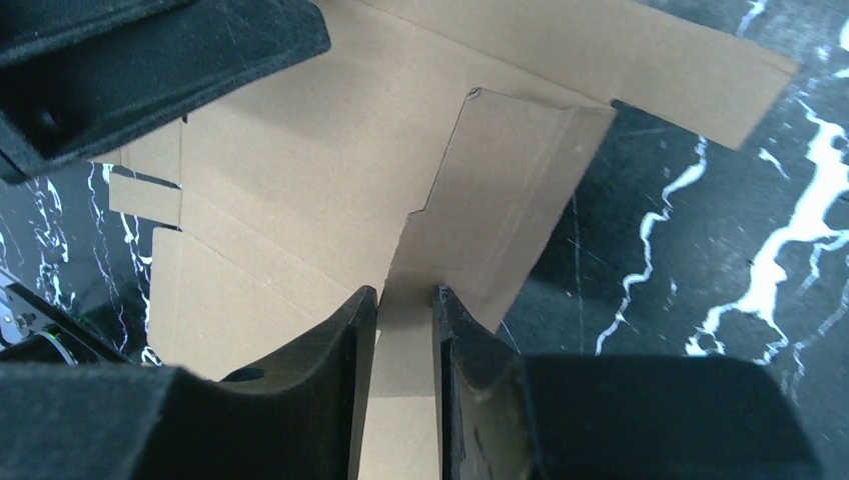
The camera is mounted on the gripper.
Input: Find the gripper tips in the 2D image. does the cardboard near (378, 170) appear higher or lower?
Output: Higher
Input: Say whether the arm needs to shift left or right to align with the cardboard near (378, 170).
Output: left
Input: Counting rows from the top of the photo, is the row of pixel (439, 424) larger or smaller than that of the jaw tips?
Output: Larger
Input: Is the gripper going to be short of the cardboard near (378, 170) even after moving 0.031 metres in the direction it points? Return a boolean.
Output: True
